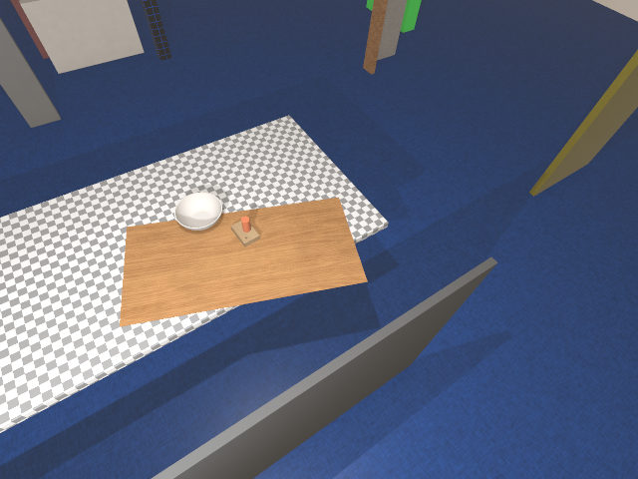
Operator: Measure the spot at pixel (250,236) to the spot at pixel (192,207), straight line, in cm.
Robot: 22.4
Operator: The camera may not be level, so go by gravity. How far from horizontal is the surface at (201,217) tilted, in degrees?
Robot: 0
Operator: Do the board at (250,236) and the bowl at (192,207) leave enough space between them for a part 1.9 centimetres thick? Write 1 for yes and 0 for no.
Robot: 1
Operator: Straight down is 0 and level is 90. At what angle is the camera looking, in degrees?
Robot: 35
